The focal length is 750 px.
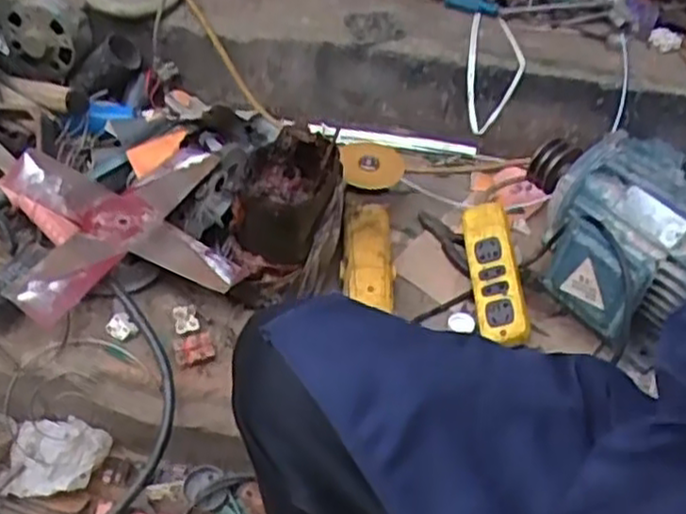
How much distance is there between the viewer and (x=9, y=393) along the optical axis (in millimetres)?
900

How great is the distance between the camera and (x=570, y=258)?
845 millimetres

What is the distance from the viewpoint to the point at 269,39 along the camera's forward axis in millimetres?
1230

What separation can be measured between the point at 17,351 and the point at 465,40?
2.742 feet

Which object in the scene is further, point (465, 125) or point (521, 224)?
point (465, 125)

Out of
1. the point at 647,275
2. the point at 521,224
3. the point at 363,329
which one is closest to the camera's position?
the point at 363,329

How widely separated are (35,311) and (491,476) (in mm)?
573

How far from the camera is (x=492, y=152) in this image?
1244 millimetres

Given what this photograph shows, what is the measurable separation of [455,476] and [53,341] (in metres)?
0.625

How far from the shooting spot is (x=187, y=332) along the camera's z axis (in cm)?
92.2

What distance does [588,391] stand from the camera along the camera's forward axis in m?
0.500

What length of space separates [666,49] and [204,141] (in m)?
0.717

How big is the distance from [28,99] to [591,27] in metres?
0.886

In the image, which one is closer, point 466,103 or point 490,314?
point 490,314

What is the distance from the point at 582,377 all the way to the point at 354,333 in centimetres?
16.6

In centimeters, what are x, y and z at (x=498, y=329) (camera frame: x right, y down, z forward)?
(18.7, 8.7, 89.9)

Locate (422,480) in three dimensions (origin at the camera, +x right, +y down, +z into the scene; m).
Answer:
(0.049, 0.139, 0.466)

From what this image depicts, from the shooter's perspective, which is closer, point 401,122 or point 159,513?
point 159,513

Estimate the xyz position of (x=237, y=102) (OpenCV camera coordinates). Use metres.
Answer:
(-0.185, -0.273, 1.320)

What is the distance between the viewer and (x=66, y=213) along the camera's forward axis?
37.21 inches

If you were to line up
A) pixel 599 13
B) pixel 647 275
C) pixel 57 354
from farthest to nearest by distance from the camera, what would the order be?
pixel 599 13, pixel 57 354, pixel 647 275

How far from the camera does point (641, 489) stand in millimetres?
322

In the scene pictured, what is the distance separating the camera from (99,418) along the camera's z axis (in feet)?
3.043
